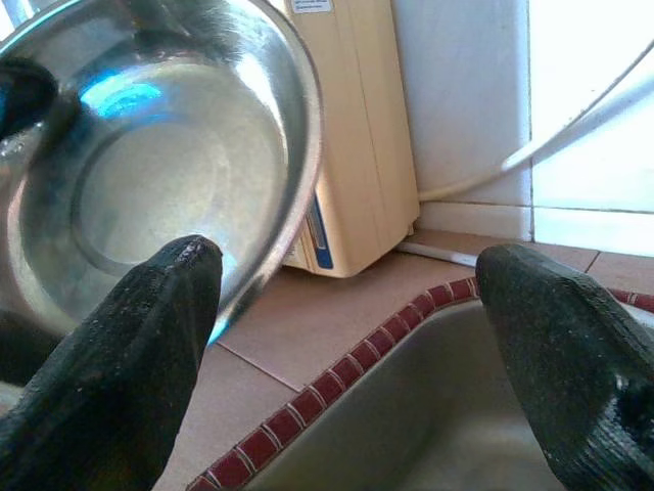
Prompt: Which is nearer in depth, point column 97, row 223 or point column 447, row 34?
Response: Point column 97, row 223

Prompt: which one is more distant point column 187, row 168 or point column 622, row 138
Response: Point column 622, row 138

Prompt: How far is the bowl at column 164, row 174 from me, looking through this camera?
Response: 16.7 centimeters

Prompt: Please tell me the depth of point column 437, row 152 as seen from the camera.
Response: 44.3 centimeters

Prompt: Please verify whether the lens is less than 80 centimeters from point column 511, row 40. Write 1 for yes and 0 for no.
Response: 1

